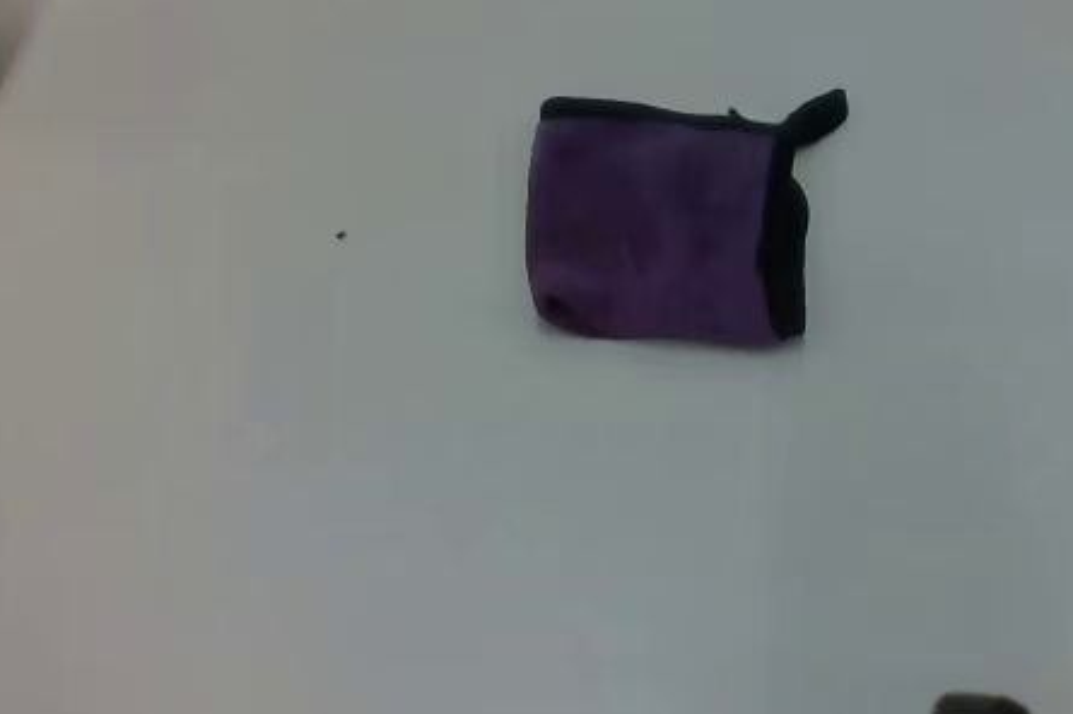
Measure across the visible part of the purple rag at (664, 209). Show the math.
True size ≈ 11.2 cm
Edges: (528, 200), (805, 219)
Size in the image = √((805 − 528)² + (219 − 200)²) = 278 px
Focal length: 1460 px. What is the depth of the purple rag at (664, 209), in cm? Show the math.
Depth = focal length × true size ÷ size in the image = 1460 × 11.2 ÷ 278 = 58.8 cm
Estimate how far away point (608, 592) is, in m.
0.523
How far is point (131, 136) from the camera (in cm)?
62.3
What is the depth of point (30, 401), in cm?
55.6
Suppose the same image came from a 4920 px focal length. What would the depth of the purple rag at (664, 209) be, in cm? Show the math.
Depth = focal length × true size ÷ size in the image = 4920 × 11.2 ÷ 278 = 198.2 cm
